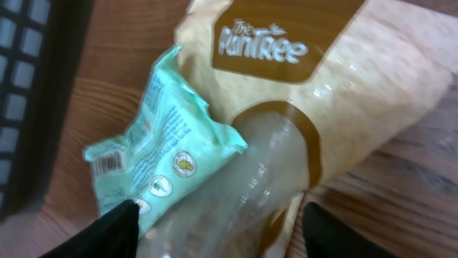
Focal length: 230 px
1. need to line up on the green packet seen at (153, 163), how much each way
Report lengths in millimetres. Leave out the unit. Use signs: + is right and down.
-40, -1
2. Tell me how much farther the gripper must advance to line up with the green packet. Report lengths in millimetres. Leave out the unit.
35
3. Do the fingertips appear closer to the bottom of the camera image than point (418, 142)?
yes
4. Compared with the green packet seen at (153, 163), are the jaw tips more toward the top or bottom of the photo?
bottom
